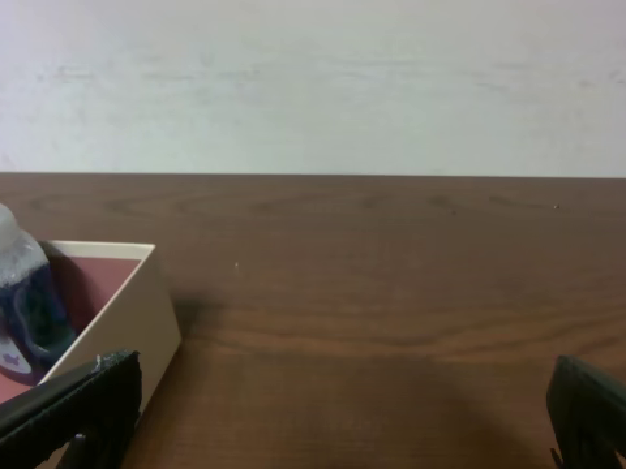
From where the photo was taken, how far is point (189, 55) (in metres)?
0.561

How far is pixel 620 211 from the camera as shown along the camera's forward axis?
1.613 ft

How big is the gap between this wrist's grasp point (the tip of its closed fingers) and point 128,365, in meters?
0.047

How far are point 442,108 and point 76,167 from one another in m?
0.554

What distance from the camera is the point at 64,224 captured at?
1.727 feet

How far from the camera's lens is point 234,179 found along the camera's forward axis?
62.1 cm

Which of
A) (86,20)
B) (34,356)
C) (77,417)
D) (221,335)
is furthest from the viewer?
(86,20)

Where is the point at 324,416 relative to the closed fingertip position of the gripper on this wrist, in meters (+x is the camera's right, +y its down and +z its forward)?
(0.002, 0.085, 0.184)

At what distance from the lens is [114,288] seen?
0.318 meters

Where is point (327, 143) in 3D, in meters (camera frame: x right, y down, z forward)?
(0.022, -0.128, 0.597)

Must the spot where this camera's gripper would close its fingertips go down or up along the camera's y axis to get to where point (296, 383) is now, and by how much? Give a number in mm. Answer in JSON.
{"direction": "down", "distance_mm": 72}

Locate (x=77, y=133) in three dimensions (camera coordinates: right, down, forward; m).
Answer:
(-0.345, -0.149, 0.642)

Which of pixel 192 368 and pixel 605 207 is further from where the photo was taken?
pixel 605 207

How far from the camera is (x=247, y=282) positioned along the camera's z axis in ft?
1.341

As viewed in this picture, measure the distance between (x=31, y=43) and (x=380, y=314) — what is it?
58.4 cm

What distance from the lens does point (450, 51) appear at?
20.12 inches

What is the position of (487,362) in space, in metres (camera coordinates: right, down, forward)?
(0.130, 0.096, 0.307)

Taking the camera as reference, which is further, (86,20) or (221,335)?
(86,20)

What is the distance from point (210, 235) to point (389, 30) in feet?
1.072

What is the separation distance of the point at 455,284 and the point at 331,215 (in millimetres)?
182

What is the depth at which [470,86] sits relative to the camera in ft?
1.736

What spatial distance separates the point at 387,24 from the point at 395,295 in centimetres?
33.6

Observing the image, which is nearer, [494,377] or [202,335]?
[494,377]

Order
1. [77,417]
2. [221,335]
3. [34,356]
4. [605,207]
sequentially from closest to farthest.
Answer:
1. [77,417]
2. [34,356]
3. [221,335]
4. [605,207]

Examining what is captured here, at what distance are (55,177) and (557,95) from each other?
71.5cm

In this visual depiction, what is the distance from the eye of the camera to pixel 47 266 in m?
0.286

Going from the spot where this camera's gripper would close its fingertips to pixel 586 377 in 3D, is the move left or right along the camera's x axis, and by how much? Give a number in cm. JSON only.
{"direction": "right", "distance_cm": 4.6}
